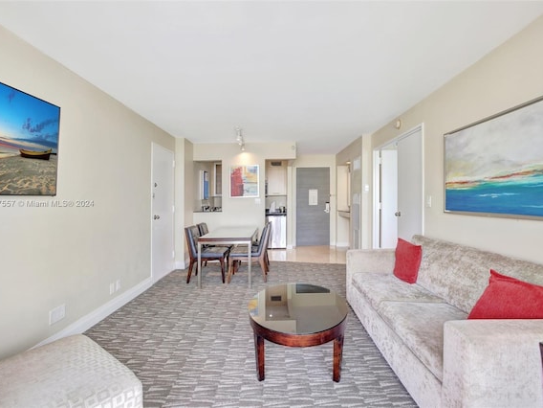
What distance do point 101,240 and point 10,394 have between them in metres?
1.72

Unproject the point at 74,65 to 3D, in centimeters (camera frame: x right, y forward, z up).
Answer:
(-165, 215, 115)

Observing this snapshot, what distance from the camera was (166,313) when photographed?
8.98 feet

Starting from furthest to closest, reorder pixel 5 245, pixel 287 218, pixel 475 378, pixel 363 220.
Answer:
1. pixel 287 218
2. pixel 363 220
3. pixel 5 245
4. pixel 475 378

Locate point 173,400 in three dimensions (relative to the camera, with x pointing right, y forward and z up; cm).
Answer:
(-59, 154, -119)

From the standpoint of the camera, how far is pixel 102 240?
2640 mm

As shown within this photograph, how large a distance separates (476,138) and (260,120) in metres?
2.48

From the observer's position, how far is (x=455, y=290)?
6.04ft

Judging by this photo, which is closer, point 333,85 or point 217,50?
point 217,50

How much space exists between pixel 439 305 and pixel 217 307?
2.15 m

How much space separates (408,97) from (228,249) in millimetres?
3134

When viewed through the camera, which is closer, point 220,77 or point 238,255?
point 220,77

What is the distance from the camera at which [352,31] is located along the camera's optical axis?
1675 mm

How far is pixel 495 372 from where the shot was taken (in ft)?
3.21

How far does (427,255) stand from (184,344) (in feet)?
7.59

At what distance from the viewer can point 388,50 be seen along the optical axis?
1885 mm

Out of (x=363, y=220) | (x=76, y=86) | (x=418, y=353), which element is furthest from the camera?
(x=363, y=220)

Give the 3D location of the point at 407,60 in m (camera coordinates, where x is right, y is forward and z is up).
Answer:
(1.11, 2.02, 1.16)

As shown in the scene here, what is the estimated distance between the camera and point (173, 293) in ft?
10.9

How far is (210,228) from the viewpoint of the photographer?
202 inches

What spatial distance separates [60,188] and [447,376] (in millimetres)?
2871

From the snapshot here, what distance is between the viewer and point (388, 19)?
5.14ft

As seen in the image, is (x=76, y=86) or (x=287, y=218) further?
(x=287, y=218)
